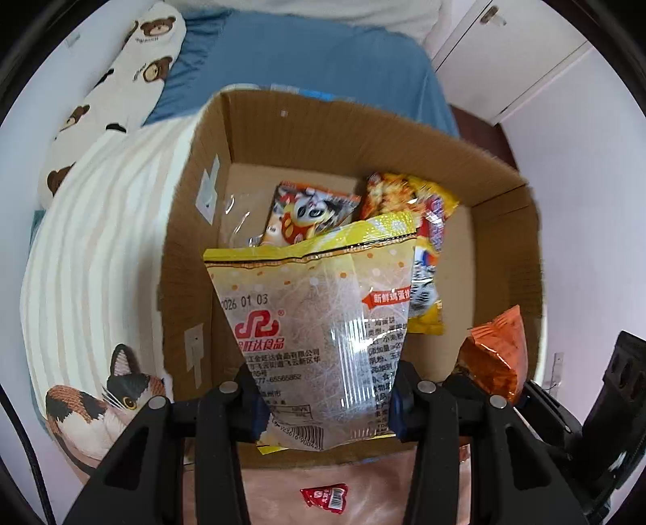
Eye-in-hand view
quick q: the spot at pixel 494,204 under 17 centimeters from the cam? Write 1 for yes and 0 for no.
0
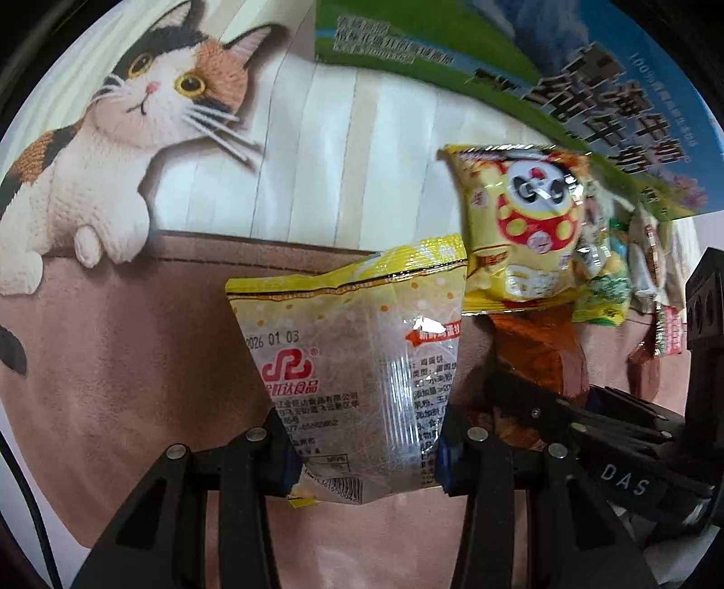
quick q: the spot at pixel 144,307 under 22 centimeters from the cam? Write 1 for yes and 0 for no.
1
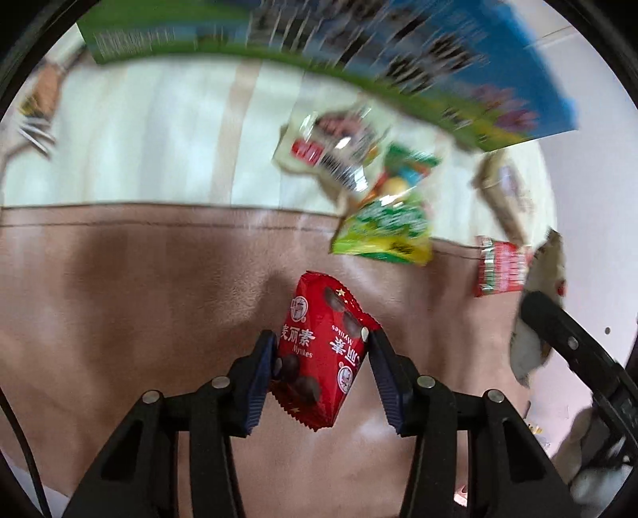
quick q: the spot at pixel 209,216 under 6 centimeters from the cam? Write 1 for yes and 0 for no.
0
